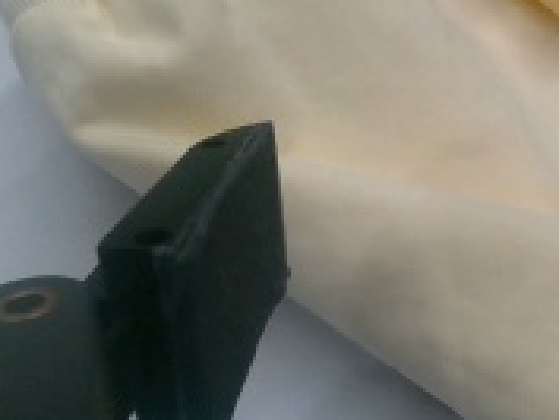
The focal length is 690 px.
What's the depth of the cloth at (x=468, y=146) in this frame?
182 mm.
